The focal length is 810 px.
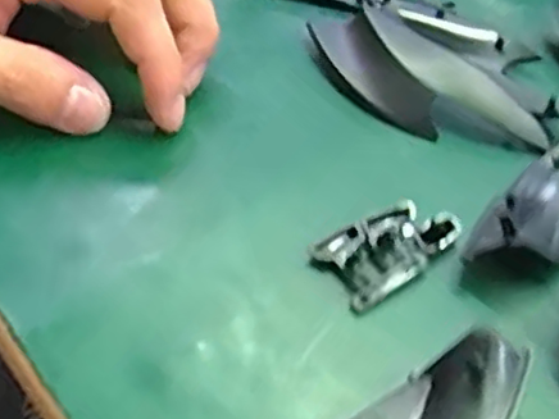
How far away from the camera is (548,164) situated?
11.00 inches

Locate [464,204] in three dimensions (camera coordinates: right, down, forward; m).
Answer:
(0.061, -0.002, 0.276)

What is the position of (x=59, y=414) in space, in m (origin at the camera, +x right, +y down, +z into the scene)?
(-0.061, 0.056, 0.220)

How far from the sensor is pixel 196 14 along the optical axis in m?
0.298

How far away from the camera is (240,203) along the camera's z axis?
28.4 cm

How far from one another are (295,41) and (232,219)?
9.2 cm

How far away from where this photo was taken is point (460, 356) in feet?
0.703

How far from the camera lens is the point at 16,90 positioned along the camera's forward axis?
0.278 metres

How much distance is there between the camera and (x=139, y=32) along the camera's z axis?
27.7 cm

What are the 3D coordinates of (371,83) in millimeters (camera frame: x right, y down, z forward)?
(33, -47, 302)

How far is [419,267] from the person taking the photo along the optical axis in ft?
0.821

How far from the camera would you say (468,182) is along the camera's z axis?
0.927ft

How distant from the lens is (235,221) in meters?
0.279
